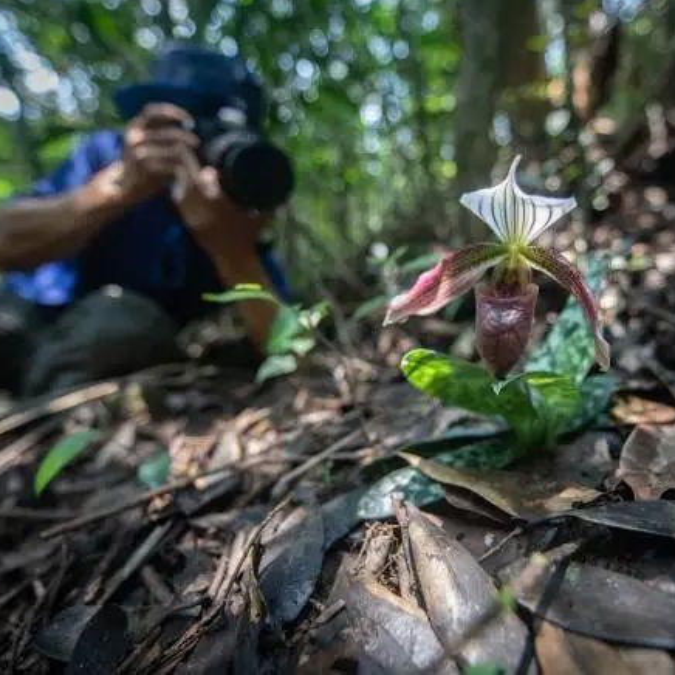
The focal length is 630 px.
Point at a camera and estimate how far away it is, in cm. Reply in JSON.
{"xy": [243, 160], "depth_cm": 94.6}
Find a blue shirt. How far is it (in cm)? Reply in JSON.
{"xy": [129, 248], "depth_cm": 138.9}
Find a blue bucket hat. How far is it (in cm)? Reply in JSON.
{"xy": [194, 84], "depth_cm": 111.2}
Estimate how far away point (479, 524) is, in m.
0.60
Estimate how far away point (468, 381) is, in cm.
64.7
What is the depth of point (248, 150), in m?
0.94
